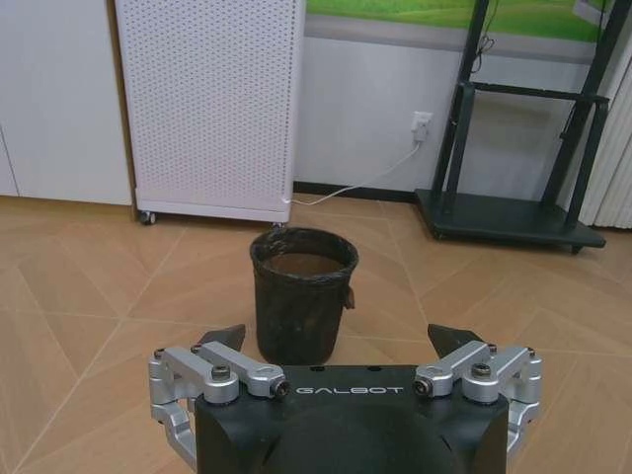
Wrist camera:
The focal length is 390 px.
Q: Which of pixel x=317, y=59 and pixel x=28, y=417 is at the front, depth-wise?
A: pixel x=28, y=417
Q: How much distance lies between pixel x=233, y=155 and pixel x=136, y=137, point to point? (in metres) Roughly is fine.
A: 0.3
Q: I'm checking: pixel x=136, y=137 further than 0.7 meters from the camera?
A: yes
